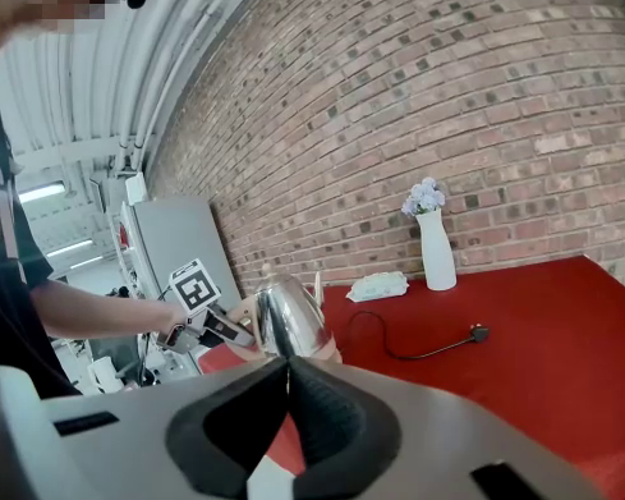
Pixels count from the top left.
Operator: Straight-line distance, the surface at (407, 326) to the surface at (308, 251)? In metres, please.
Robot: Roughly 0.585 meters.
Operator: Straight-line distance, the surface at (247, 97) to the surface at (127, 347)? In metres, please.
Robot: Roughly 1.729 meters.
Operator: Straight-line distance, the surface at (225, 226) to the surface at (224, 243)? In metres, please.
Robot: Roughly 0.141 meters.
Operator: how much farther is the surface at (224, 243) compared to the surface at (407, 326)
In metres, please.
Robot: Roughly 0.916 meters.
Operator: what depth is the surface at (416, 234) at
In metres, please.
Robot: Roughly 0.653 meters.
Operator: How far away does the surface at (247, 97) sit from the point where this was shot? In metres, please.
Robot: Roughly 0.872 meters.
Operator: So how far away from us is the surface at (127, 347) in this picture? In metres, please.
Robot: Roughly 0.840 meters.
